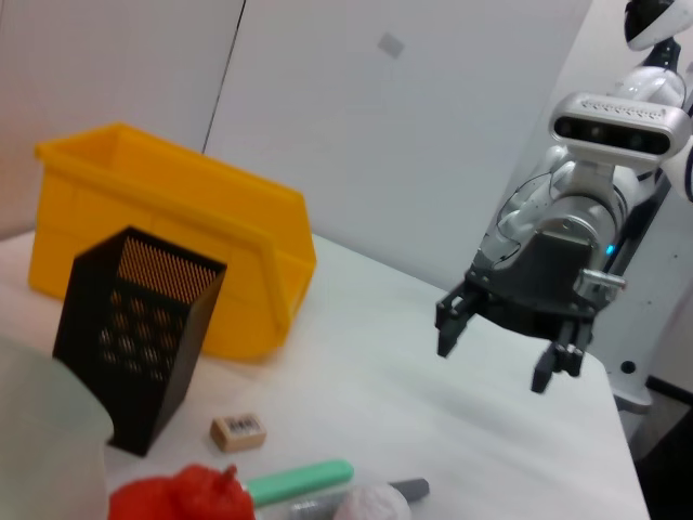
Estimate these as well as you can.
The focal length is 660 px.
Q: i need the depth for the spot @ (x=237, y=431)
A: Approximately 0.440 m
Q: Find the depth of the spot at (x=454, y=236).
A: Approximately 0.871 m
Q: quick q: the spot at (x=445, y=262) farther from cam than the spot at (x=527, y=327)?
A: Yes
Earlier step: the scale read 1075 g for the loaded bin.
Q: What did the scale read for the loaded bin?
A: The scale read 1075 g.
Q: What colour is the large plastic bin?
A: The large plastic bin is yellow-orange.
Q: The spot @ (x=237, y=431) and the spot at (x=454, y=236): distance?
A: Approximately 0.505 m
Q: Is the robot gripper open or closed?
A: The robot gripper is open.
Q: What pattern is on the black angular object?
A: Rows of small holes or slots
